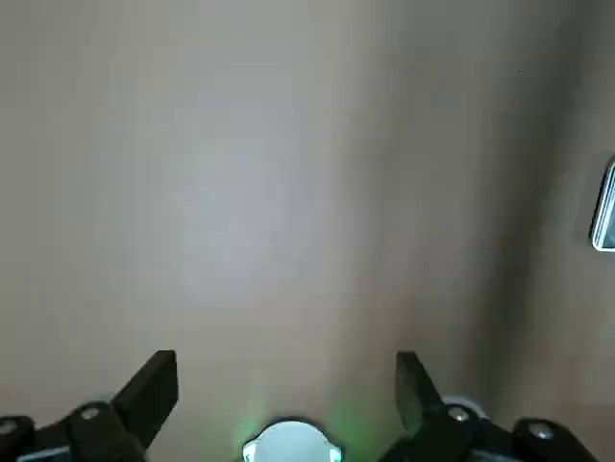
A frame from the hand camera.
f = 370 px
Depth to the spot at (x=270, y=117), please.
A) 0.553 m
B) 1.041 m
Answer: A
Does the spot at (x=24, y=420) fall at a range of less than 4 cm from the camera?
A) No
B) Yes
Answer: A
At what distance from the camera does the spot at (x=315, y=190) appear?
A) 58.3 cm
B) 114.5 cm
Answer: A
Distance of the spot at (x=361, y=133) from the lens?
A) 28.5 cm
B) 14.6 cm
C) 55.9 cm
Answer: C
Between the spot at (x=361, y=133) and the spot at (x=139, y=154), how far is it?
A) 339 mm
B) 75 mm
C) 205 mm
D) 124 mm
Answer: A
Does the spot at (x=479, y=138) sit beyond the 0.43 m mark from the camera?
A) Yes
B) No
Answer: A
